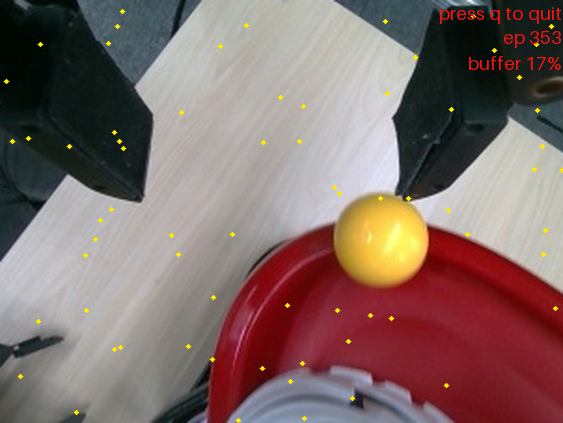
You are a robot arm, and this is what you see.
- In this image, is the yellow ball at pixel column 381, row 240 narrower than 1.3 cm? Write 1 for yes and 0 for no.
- 0
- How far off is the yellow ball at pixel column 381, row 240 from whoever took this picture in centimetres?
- 12.5 cm from the camera.
